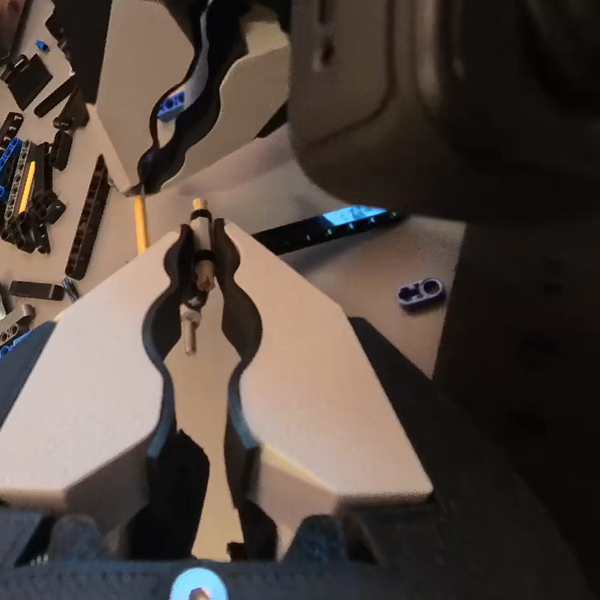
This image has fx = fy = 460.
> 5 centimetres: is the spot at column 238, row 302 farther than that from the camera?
Yes
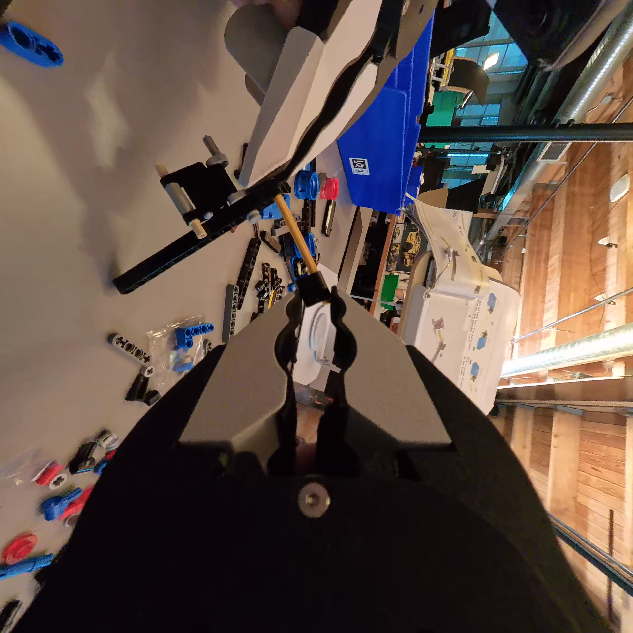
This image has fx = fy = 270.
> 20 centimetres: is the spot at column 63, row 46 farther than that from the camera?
No
